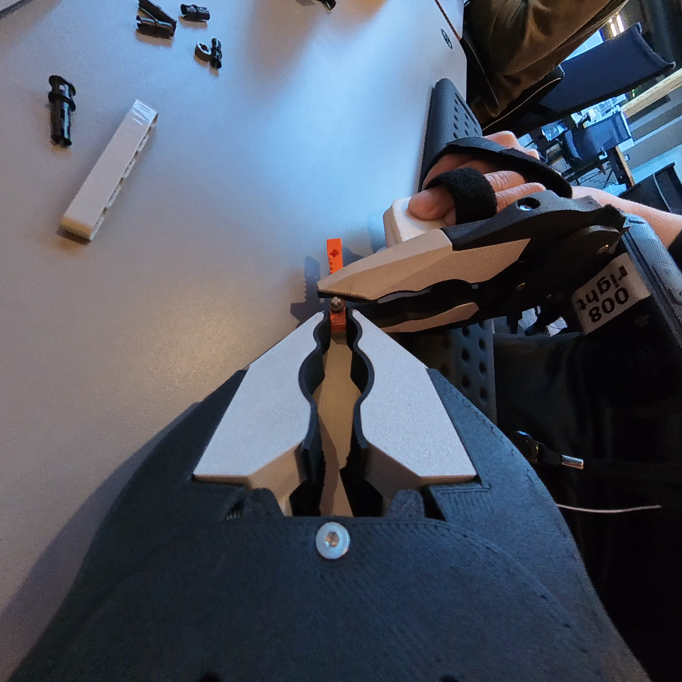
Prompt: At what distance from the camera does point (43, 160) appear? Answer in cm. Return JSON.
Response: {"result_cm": 10.1}

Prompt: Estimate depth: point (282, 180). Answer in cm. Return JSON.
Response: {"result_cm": 17.2}

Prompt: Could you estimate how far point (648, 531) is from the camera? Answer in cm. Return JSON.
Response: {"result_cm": 21.4}

